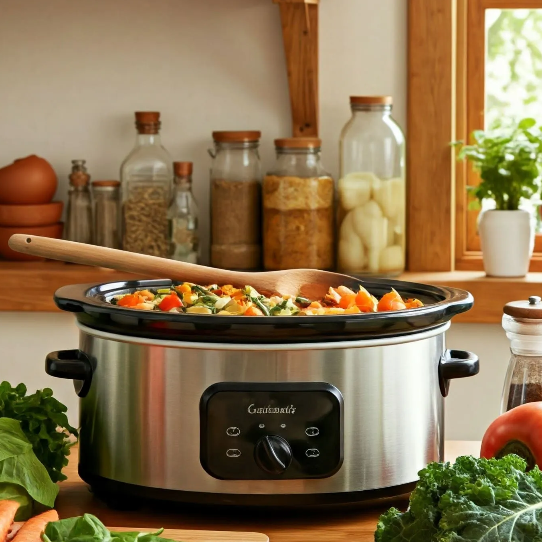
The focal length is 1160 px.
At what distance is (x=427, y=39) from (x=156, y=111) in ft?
2.12

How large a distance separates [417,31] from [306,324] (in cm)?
163

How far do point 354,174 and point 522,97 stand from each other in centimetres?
47

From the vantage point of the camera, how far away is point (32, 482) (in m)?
1.17

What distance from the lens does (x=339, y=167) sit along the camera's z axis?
2.68 metres

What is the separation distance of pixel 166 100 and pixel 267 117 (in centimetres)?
25

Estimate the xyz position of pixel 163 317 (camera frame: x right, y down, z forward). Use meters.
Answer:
(-0.10, 0.05, 1.14)

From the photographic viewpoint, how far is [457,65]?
2.69m

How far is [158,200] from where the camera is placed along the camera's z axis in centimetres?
266

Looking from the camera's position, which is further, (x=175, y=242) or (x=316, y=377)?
(x=175, y=242)

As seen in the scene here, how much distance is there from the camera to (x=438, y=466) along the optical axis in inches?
42.2

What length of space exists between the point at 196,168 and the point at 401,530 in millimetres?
1805

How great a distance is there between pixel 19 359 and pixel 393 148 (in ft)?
3.23

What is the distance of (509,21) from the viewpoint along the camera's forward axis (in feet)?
8.93

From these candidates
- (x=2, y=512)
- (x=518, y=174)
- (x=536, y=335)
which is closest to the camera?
(x=2, y=512)

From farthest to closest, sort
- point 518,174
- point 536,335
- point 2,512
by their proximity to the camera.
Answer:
point 518,174 → point 536,335 → point 2,512

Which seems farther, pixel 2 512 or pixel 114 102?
pixel 114 102

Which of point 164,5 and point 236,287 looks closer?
point 236,287

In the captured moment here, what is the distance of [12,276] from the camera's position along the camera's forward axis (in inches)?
105

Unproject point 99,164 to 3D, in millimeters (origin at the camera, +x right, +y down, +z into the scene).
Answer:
(-416, -258, 2827)

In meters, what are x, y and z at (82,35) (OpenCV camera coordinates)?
(-0.45, -0.56, 2.79)

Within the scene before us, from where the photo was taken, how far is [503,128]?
2.60 metres

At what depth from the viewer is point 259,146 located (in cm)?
273
